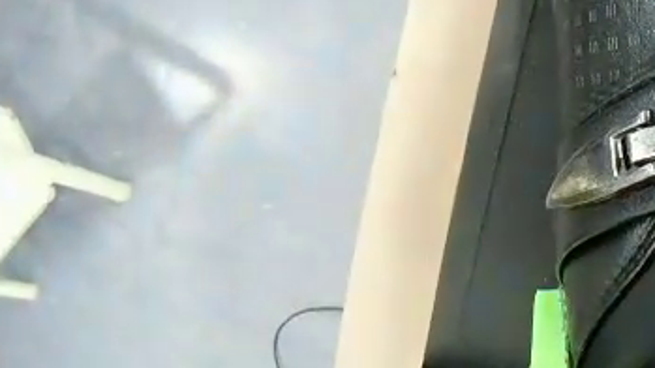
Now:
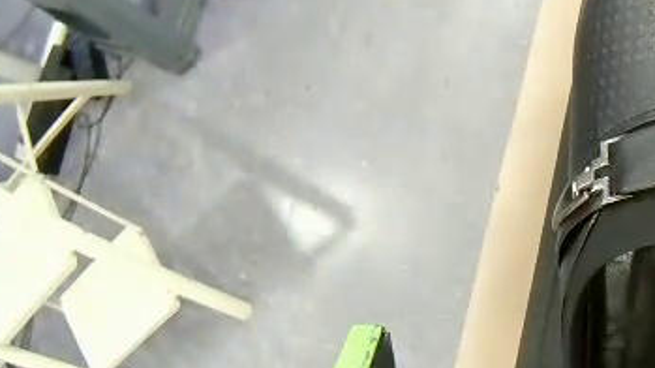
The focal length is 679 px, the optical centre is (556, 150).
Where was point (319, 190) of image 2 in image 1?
[196, 54]
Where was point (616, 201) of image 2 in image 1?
moved
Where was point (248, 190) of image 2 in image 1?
[122, 59]
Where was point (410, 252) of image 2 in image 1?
[294, 120]
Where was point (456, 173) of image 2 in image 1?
[345, 32]
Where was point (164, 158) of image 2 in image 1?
[34, 31]
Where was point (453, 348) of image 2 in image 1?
[343, 223]
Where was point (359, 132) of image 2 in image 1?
out of view
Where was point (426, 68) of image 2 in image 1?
out of view
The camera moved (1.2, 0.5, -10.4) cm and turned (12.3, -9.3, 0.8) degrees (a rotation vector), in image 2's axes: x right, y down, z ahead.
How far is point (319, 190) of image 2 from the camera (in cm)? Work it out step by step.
Same point in image 1: (196, 54)
Lens distortion: too large to triangulate
Estimated depth ~ 134.8 cm
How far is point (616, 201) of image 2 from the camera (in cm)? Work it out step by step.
Same point in image 1: it moved, so can't triangulate
Estimated depth ~ 20.7 cm
